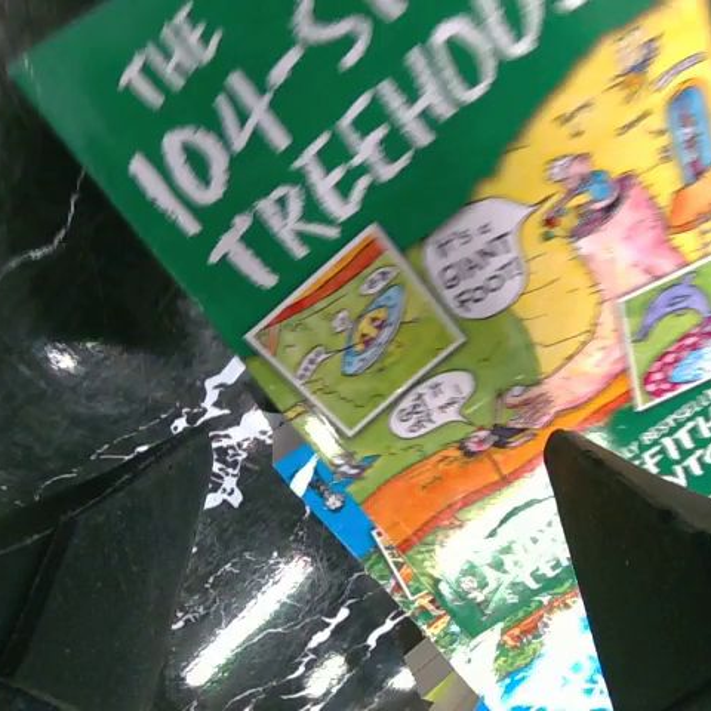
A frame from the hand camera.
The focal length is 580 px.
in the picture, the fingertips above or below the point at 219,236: below
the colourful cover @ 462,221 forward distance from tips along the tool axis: 1.0 inches
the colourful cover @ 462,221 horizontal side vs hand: right
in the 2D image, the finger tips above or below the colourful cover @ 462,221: below
